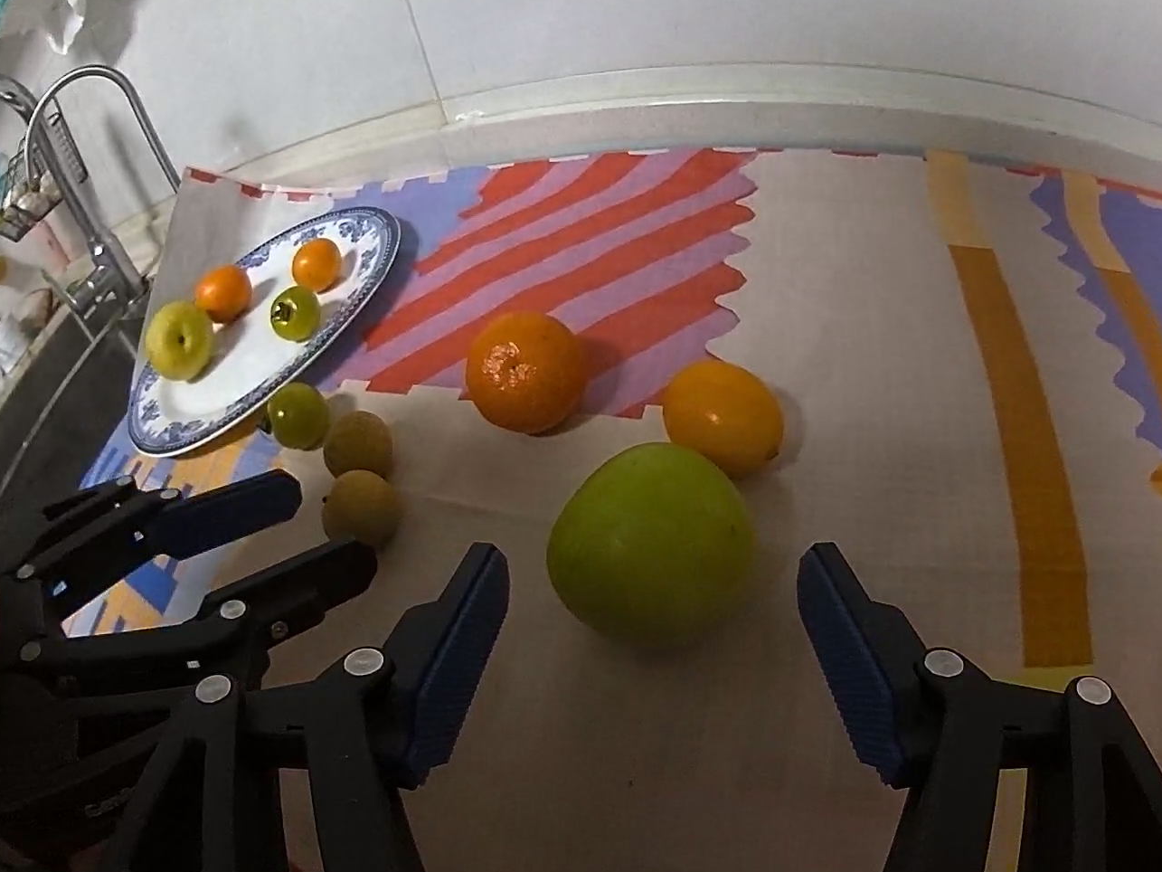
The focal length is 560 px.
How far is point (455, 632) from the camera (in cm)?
8.4
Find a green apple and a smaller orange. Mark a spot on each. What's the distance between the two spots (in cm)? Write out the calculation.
Green apple: at (652, 547), depth: about 11.3 cm
Smaller orange: at (526, 376), depth: about 17.3 cm
Difference across the image: about 5.5 cm
Depth difference = 17.3 - 11.3 = 6.0 cm
Total distance = sqrt(difference across the image^2 + depth difference^2) = sqrt(5.5^2 + 6.0^2) = 8.1 cm
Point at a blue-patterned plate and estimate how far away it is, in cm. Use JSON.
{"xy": [250, 380], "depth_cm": 24.4}
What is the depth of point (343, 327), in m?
0.24
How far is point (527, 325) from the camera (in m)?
0.18
